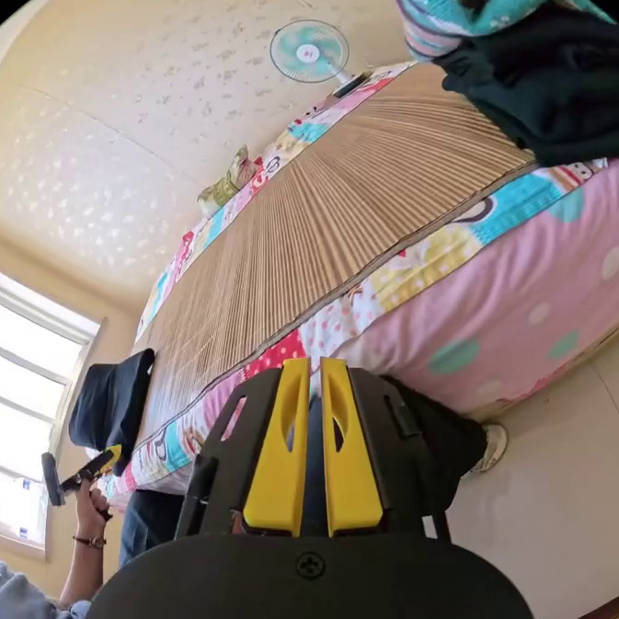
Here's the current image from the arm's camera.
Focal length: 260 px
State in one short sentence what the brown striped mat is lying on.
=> The brown striped mat is lying on the bed.
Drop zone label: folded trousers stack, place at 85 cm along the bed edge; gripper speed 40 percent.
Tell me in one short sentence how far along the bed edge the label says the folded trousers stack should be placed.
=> The label says the folded trousers stack should be placed at 85 cm along the bed edge.
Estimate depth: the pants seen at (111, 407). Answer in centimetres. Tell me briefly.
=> That's 103.6 cm.
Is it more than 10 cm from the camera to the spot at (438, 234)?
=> Yes.
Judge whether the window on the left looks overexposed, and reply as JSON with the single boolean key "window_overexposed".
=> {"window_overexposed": true}
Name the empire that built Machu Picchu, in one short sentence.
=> Machu Picchu was built by the Inca Empire.
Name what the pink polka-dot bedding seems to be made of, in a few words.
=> Soft fabric
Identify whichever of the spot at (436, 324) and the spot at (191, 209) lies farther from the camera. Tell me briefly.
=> That's the spot at (191, 209).
